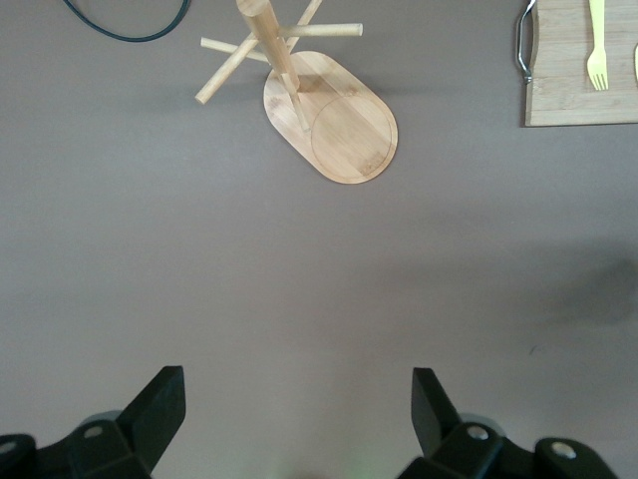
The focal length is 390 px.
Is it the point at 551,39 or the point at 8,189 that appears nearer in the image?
the point at 551,39

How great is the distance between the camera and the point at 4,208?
24.30 inches

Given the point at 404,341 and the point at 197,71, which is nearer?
the point at 197,71

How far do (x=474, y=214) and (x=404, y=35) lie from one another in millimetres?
286

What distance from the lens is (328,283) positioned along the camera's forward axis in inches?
24.75

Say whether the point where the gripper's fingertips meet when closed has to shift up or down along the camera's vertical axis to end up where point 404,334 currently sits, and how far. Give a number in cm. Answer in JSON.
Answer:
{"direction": "down", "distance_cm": 8.9}

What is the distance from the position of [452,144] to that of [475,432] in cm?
54.5

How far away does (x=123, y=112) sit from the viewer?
23.14 inches

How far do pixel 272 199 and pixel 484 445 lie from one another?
1.757 feet

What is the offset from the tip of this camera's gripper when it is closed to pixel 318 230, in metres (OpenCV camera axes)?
(0.004, -0.084, 0.449)

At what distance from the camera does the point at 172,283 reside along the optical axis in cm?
63.4

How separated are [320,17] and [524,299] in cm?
54.0

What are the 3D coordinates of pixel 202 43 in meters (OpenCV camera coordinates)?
(-0.132, -0.221, 0.424)

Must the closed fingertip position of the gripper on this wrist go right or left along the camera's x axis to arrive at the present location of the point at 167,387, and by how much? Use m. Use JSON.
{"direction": "left", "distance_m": 0.044}

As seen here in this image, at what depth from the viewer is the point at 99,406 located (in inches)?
26.67

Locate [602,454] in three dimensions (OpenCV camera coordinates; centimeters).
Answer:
(49.1, 36.9, 67.2)

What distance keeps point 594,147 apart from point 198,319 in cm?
68.1

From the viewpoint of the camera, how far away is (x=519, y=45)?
556mm

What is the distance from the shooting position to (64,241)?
0.626 meters

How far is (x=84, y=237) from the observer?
624 millimetres

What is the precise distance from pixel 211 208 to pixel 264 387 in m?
0.318

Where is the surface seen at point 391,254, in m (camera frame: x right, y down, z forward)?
(0.110, 0.018, 0.618)

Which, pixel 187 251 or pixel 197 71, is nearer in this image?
pixel 197 71

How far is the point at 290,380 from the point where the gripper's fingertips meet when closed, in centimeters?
52.7

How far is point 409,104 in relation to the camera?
57.7cm
